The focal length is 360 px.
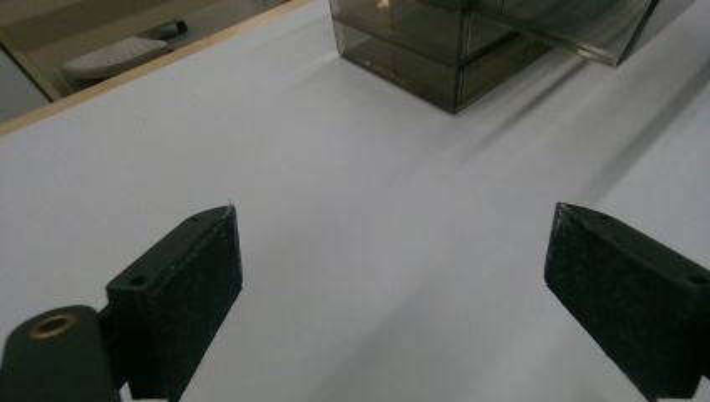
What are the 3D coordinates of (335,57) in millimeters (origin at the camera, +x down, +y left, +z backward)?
(-127, 18, -322)

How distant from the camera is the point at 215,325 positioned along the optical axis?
0.084 meters

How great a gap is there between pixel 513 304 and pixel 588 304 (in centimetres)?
8.4

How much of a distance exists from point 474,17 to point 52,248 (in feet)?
0.933

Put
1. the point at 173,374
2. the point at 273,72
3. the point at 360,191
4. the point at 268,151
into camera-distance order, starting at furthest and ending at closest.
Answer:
the point at 273,72 > the point at 268,151 > the point at 360,191 > the point at 173,374

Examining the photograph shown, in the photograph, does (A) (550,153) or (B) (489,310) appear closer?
(B) (489,310)

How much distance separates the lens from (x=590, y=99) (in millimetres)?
245

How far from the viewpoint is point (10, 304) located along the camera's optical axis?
195 mm

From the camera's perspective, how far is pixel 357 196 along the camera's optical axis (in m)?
0.214

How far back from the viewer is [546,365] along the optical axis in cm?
14.3

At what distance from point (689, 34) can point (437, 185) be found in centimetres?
25.1

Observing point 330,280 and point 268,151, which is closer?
point 330,280

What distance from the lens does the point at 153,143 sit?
0.274m

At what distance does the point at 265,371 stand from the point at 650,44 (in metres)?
0.352

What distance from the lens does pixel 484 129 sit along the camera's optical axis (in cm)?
23.8

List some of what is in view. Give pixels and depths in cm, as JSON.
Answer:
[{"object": "cabinet", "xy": [468, 42], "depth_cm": 21.5}]

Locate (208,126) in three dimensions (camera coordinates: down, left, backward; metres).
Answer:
(-0.057, 0.113, -0.279)

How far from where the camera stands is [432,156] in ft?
0.746
